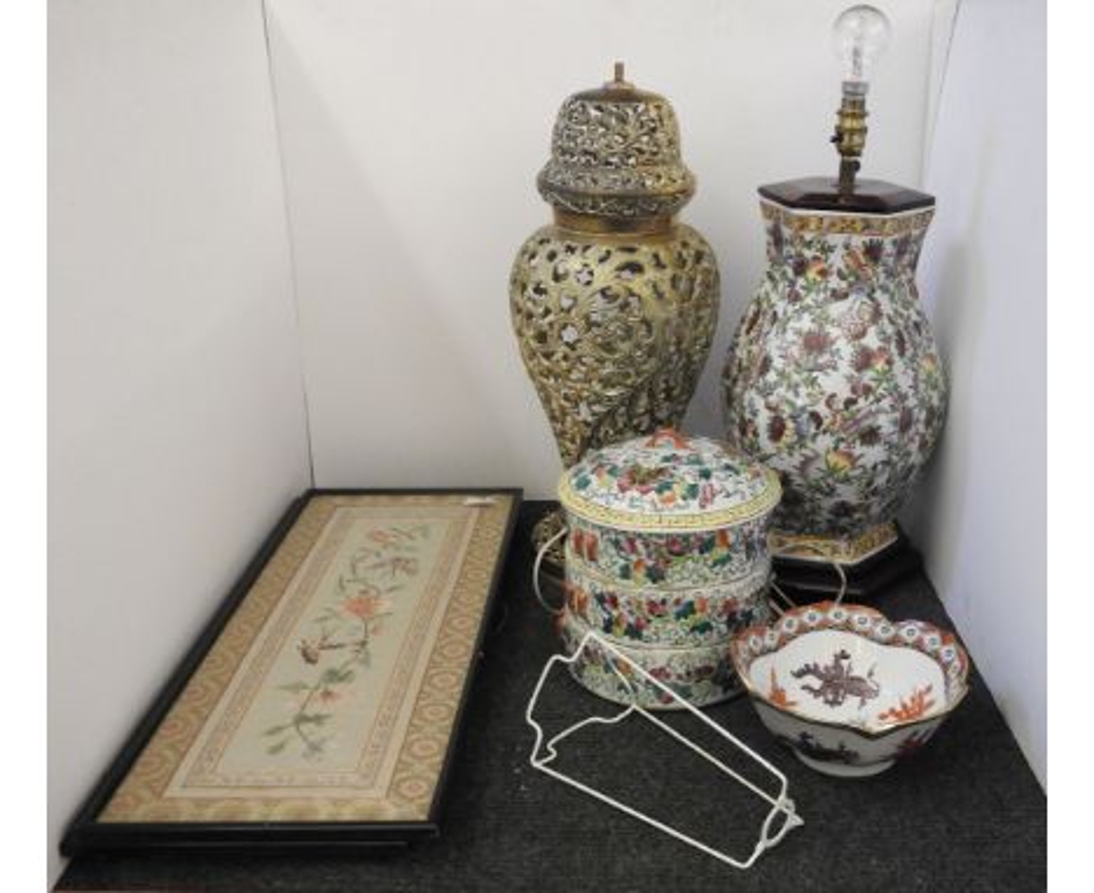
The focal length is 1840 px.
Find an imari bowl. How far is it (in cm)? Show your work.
Pixel: (849, 683)
Edges: (737, 672), (964, 695)
Size in pixels = √((964 - 737)² + (695 - 672)²) = 228 px
True size ≈ 21.0 cm
Depth = focal length × true size / size in pixels = 1840 × 21.0 / 228 = 169.5 cm
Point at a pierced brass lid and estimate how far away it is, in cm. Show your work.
Pixel: (615, 155)
Edges: (552, 134), (693, 178)
Size in pixels = √((693 - 552)² + (178 - 134)²) = 148 px
True size ≈ 14.5 cm
Depth = focal length × true size / size in pixels = 1840 × 14.5 / 148 = 180.3 cm
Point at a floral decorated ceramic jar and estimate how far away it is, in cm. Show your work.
Pixel: (840, 368)
Edges: (835, 559), (868, 181)
Size in pixels = √((868 - 835)² + (559 - 181)²) = 379 px
True size ≈ 37.5 cm
Depth = focal length × true size / size in pixels = 1840 × 37.5 / 379 = 182.1 cm
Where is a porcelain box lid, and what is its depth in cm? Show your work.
Pixel: (669, 485)
Edges: (559, 485), (779, 485)
Size in pixels = 779 - 559 = 220 px
True size ≈ 20.3 cm
Depth = focal length × true size / size in pixels = 1840 × 20.3 / 220 = 169.8 cm
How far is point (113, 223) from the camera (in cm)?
162.5
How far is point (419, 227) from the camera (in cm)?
209.1
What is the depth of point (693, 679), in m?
1.716
